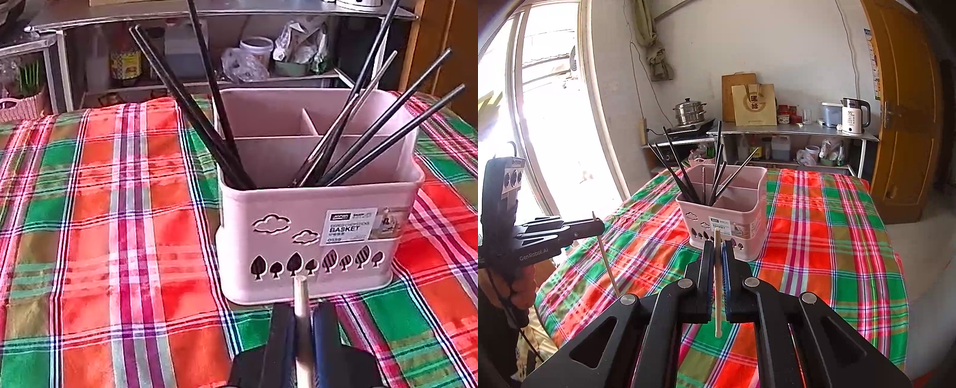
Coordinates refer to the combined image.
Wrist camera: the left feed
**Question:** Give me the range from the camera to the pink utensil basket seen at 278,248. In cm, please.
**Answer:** Its depth is about 30.4 cm.

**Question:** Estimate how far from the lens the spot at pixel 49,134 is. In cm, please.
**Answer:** Maybe 54.2 cm.

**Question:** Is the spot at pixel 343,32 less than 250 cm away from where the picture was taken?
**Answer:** yes

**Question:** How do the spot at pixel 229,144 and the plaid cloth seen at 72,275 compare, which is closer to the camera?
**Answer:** The spot at pixel 229,144 is nearer the lens.

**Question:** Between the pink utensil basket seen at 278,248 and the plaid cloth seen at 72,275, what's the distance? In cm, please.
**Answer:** Straight line: 18.4 cm.

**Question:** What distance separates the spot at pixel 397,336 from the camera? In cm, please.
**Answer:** About 30.0 cm from the camera.

